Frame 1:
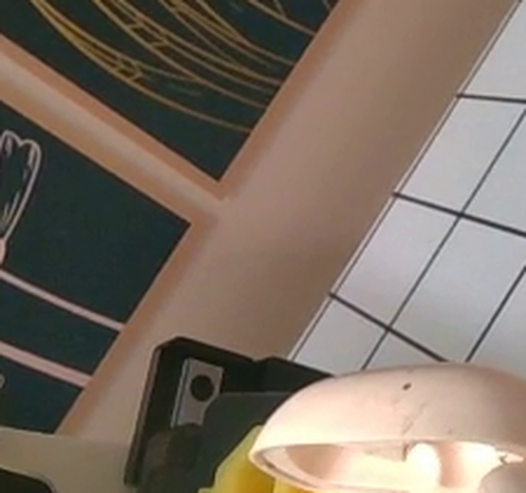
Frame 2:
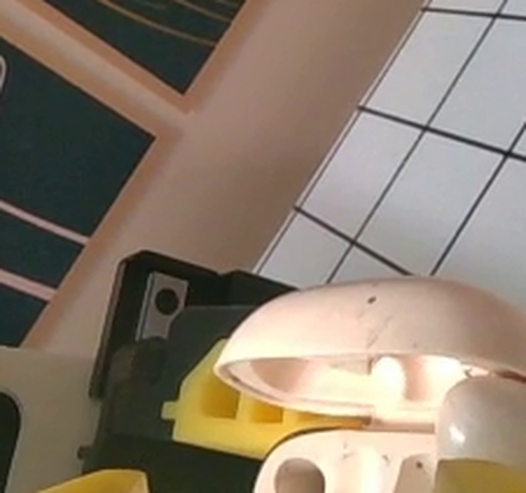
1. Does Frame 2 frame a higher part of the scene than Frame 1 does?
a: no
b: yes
a
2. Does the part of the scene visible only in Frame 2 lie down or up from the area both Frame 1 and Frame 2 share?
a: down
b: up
a
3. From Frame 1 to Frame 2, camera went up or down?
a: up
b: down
b
